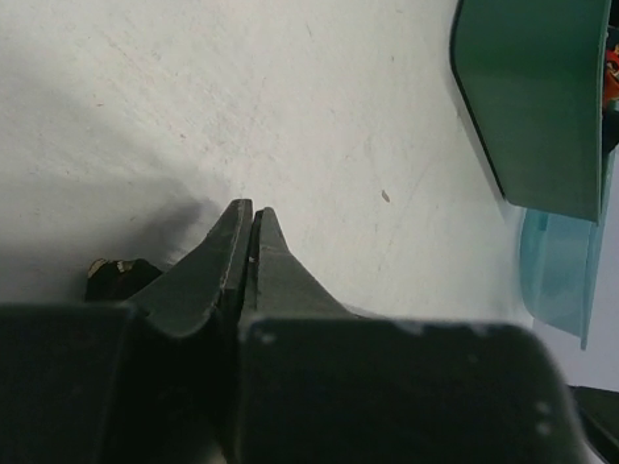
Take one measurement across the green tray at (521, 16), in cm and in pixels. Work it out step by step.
Physical size ≈ 8.5 cm
Edge pixels: (457, 9), (605, 26)
Size in the image = sqrt((605 - 457)^2 + (26 - 9)^2) = 149 px
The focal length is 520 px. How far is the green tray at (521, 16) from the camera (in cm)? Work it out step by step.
Depth = focal length * physical size / size in the image = 520 * 8.5 / 149 = 29.7 cm
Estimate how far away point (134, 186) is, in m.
0.13
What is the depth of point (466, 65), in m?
0.33
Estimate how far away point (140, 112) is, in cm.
12.9
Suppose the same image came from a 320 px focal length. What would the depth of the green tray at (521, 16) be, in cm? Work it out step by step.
Depth = focal length * physical size / size in the image = 320 * 8.5 / 149 = 18.3 cm
